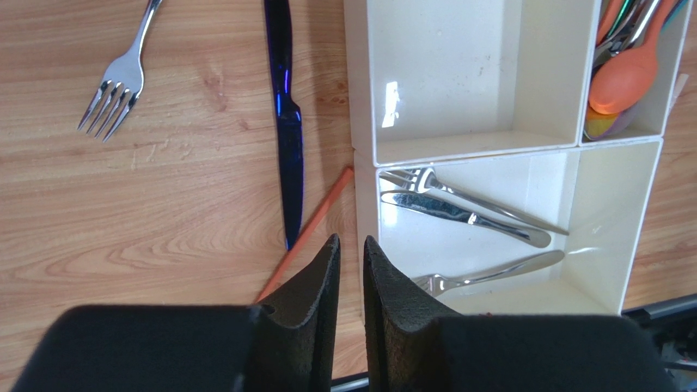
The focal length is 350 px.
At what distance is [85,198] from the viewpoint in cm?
25.4

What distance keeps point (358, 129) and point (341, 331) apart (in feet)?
0.66

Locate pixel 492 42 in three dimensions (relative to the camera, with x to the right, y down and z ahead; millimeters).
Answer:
(112, -126, 282)

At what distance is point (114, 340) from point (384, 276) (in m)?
0.07

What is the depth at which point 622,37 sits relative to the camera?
23.7 cm

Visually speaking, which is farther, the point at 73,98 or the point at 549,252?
the point at 549,252

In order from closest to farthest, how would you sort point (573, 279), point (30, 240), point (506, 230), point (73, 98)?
point (73, 98) → point (30, 240) → point (506, 230) → point (573, 279)

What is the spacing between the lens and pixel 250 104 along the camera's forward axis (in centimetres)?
26.0

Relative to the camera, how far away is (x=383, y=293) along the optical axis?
3.40 inches

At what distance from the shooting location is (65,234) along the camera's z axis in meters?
0.26

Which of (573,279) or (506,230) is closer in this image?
(506,230)

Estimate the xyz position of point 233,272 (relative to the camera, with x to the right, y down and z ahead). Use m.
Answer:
(-0.101, 0.061, 0.297)

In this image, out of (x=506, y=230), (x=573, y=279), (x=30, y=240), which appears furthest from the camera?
(x=573, y=279)

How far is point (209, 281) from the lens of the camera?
0.29m

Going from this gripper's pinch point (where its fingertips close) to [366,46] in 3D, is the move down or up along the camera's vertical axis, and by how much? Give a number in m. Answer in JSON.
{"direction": "up", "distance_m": 0.107}

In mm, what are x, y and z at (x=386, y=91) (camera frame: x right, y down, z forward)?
(26, -84, 274)

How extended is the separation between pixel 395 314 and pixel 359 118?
189 mm

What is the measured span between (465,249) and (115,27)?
326 mm

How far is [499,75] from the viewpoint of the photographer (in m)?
0.29

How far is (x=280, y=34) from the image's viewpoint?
24.8cm

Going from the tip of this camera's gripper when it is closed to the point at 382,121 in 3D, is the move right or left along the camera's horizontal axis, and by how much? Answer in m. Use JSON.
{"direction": "right", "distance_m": 0.024}

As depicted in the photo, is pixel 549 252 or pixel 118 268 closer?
pixel 118 268

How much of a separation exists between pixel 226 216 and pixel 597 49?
298mm

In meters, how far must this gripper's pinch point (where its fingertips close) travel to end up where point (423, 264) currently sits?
0.20

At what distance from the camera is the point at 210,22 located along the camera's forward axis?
0.782ft

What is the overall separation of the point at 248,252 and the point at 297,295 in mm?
225

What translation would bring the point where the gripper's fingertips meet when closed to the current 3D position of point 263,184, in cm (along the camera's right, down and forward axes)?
(-7.0, -3.1, 13.1)
